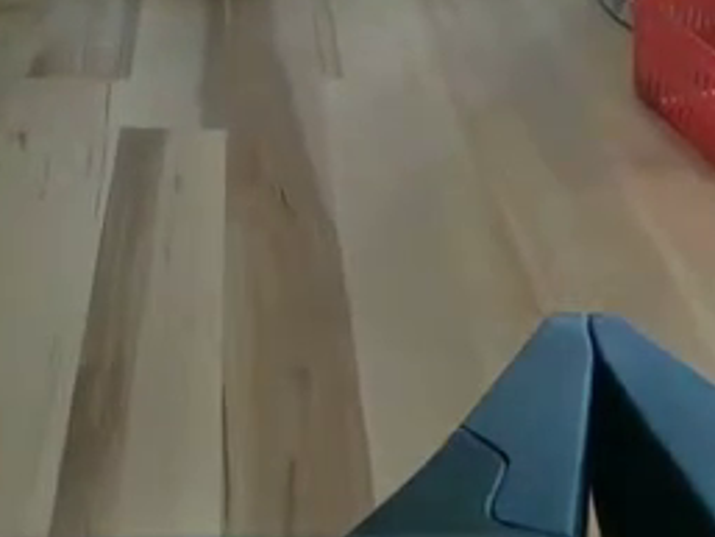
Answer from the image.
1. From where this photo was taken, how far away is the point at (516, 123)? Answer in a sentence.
From the viewpoint of this photo, the point at (516, 123) is 43.7 cm away.
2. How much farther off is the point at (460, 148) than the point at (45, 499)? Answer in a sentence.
Relative to the camera, the point at (460, 148) is deeper than the point at (45, 499) by 14.9 cm.
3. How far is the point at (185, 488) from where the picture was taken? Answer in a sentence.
In this image, the depth of the point at (185, 488) is roughly 27.5 cm.
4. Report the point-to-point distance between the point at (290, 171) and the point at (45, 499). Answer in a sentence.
A straight line from the point at (290, 171) to the point at (45, 499) would be 17.2 cm long.
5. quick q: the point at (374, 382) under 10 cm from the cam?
No
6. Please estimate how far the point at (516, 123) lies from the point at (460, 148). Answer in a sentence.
A straight line from the point at (516, 123) to the point at (460, 148) would be 3.9 cm long.
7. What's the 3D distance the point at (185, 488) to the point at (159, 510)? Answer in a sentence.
Going straight from the point at (185, 488) to the point at (159, 510) covers 0.9 cm.
